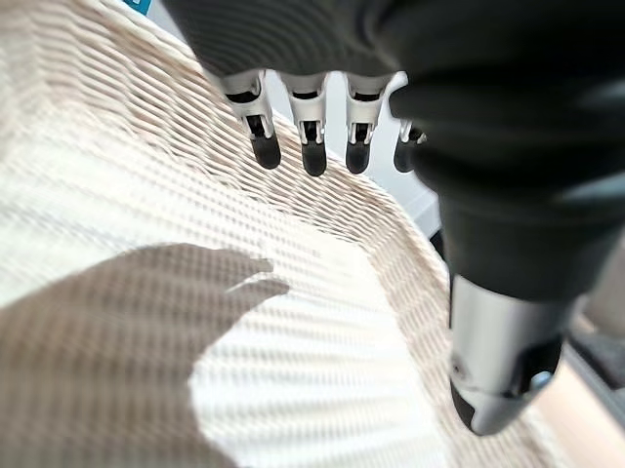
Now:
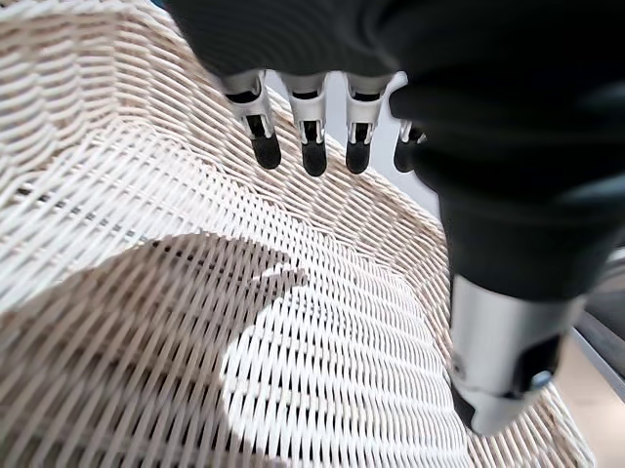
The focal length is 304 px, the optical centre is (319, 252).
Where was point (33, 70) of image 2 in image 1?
out of view
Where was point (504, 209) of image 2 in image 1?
on the gripper
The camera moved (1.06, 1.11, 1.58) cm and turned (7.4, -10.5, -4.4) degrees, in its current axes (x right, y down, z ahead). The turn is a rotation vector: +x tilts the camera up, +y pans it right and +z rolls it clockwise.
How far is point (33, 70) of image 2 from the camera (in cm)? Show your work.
Match in image 1: out of view, so can't triangulate
Depth by eye ≈ 12.6 cm
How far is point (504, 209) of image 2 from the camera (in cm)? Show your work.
Match in image 1: it moves with the camera, so can't triangulate
Depth by eye ≈ 5.0 cm
